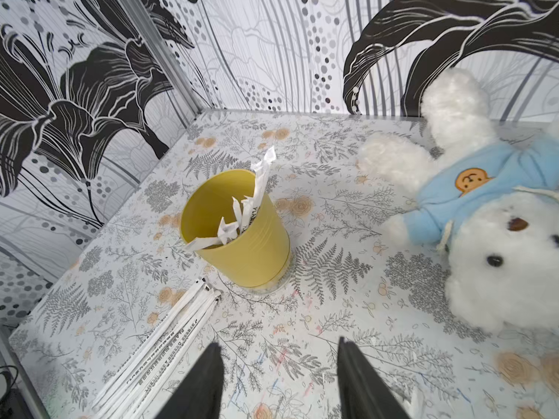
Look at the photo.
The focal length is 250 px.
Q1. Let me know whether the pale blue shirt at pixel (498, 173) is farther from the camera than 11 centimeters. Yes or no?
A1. yes

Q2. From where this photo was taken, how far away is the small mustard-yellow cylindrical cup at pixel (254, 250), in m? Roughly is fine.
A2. 0.29 meters

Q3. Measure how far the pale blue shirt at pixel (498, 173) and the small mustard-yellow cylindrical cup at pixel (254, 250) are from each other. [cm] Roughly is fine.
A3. 28 centimeters

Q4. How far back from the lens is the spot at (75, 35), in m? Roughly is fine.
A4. 0.58 meters

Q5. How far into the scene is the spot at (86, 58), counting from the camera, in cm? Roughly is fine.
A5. 60 centimeters

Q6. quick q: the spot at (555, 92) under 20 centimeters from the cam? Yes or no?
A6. no

